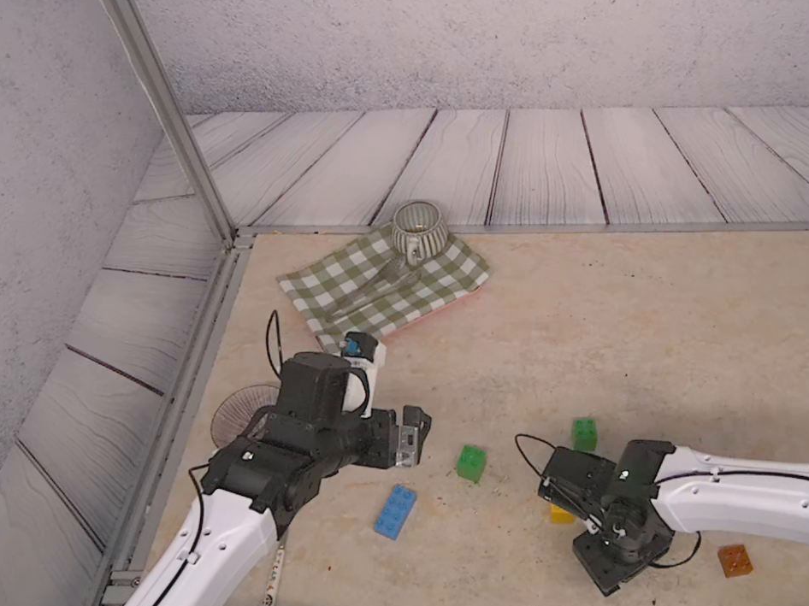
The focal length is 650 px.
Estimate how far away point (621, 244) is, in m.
1.222
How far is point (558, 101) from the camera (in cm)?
107.6
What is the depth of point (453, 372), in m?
1.034
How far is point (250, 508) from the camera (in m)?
0.522
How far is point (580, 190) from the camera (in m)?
1.211
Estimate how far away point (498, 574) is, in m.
0.833
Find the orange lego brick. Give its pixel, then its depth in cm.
(734, 560), 82.7 cm
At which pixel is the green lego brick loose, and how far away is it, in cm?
(470, 461), 90.0 cm
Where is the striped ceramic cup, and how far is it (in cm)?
(420, 233), 113.1 cm
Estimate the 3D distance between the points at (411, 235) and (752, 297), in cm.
60.8
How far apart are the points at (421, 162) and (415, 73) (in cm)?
17.2
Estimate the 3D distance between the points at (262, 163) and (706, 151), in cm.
79.5
